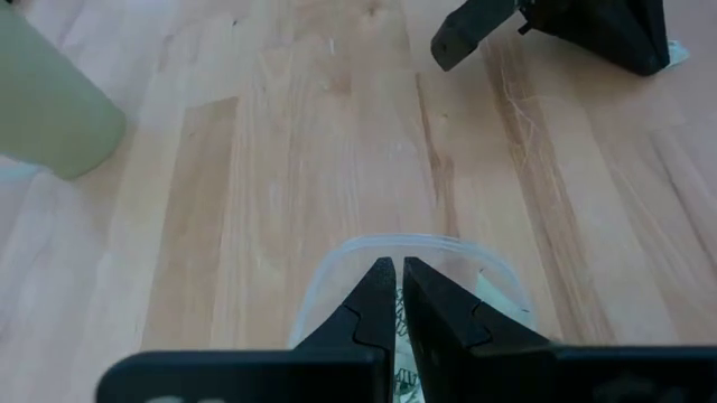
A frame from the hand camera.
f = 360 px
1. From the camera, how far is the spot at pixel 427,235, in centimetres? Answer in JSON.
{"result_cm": 20.6}
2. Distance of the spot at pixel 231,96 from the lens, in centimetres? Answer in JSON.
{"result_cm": 29.4}
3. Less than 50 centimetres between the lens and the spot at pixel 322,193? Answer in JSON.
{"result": true}
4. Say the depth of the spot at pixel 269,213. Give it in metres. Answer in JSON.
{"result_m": 0.238}
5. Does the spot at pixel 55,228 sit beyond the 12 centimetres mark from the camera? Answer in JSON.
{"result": true}
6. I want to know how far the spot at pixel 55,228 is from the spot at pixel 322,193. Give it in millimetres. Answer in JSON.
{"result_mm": 216}
